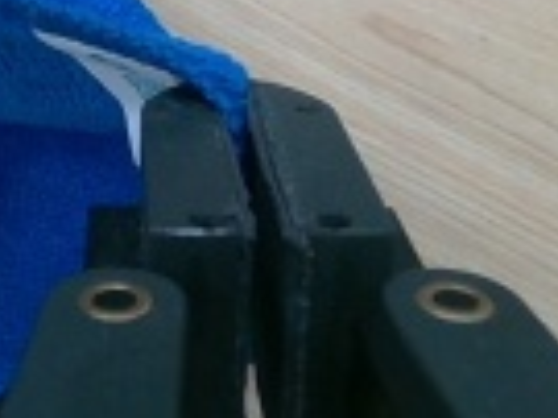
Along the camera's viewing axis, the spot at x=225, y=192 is 0.085 m out.
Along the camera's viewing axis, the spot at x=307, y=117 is 0.102 m out.
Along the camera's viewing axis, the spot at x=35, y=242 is 0.182 m out.
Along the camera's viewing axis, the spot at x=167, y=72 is 0.119 m out.
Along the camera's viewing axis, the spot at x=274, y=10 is 0.240 m out.
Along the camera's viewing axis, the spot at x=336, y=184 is 0.087 m out.
